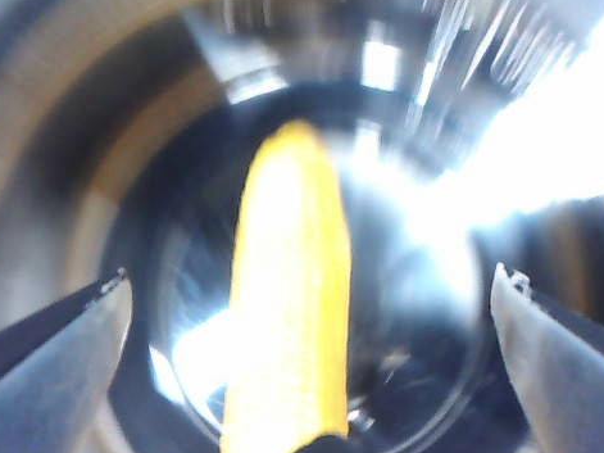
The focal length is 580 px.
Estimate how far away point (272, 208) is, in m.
0.191
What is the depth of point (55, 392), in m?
0.089
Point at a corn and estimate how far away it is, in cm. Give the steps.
Pixel: (293, 248)
Edge pixels: (229, 302), (347, 304)
Size in the image = √((347 − 229)² + (304 − 302)²) = 118 px
Actual size ≈ 3.9 cm
Distance = focal length × actual size ÷ size in the image = 580 × 3.9 ÷ 118 = 19.2 cm
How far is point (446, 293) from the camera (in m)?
0.239
